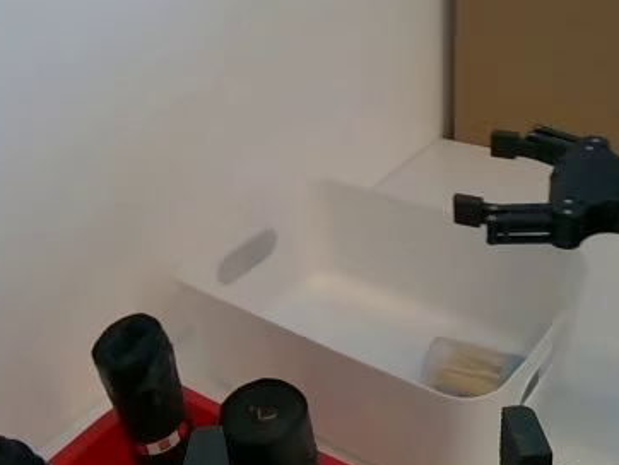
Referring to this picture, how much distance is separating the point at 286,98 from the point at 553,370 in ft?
1.215

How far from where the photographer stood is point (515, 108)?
89.7cm

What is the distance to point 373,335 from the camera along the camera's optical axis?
0.627 metres

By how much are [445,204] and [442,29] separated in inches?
10.45

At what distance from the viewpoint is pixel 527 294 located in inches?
22.05

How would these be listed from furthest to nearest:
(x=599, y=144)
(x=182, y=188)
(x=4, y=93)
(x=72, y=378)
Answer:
(x=182, y=188) → (x=72, y=378) → (x=4, y=93) → (x=599, y=144)

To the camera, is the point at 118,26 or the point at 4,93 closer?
the point at 4,93

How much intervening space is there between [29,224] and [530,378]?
37.0 cm

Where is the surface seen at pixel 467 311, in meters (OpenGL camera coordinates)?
(0.144, -0.072, -0.612)

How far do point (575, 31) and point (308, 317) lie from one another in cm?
48.8

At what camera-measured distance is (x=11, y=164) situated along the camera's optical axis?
477 millimetres

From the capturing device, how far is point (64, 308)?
54.4cm

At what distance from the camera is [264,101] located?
66.8cm

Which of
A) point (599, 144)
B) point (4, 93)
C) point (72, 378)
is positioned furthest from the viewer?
point (72, 378)

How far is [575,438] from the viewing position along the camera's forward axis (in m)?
0.520

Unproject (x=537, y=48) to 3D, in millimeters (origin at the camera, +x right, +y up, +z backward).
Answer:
(293, 236, -846)

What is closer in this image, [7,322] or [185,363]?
[7,322]

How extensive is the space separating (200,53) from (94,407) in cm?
32.1

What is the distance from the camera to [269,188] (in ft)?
2.332

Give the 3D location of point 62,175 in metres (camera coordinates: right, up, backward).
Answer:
(-0.185, 0.043, -0.511)

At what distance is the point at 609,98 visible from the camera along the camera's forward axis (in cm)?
81.6

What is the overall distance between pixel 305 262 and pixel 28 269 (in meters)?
0.274
